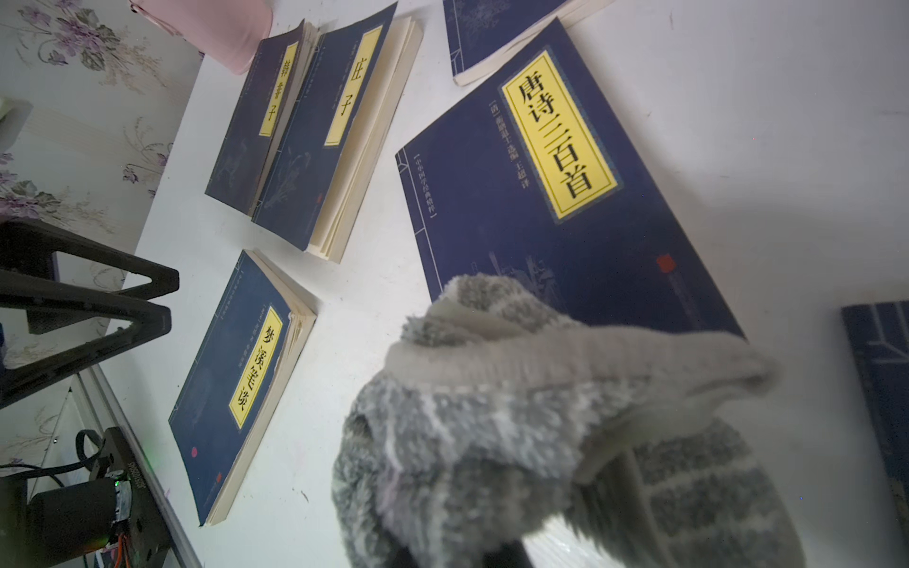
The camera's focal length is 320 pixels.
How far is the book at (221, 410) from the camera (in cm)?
27.3
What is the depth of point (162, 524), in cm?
30.7
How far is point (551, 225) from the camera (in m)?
0.174
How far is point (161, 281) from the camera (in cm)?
19.5
